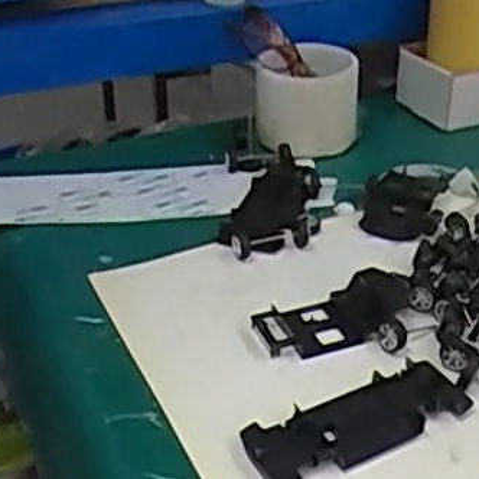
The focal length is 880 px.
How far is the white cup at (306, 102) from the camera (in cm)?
75.6
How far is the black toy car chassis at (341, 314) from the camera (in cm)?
55.2
